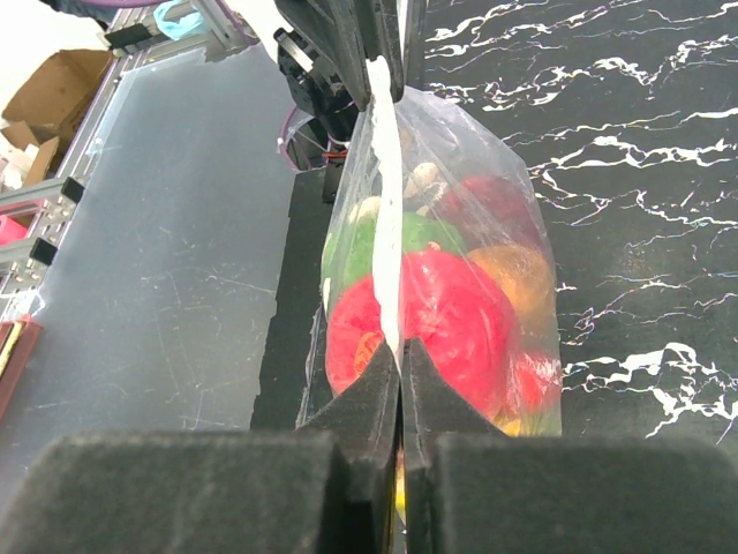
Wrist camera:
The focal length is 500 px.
Q1. distance camera the spot at (x=659, y=65)
Give it in millimetres.
A1. Roughly 475 mm.

Q2. Which object lies further away from the lens, the spot at (x=30, y=42) or the spot at (x=521, y=471)?
A2. The spot at (x=30, y=42).

Q3. Where along the depth axis is the spot at (x=287, y=28), counting from the camera (millimetres)?
A3. Roughly 474 mm.

Q4. Which is nearer in depth, the spot at (x=209, y=121) or the spot at (x=171, y=396)?
A4. The spot at (x=171, y=396).

Q5. Say how far the spot at (x=171, y=396) is from the spot at (x=287, y=28). Give it in millimetres.
A5. Roughly 374 mm.

Q6. In this photo, does the spot at (x=74, y=147) lie less than 300 mm from the point the shot was taken from? True or false?
A6. False.

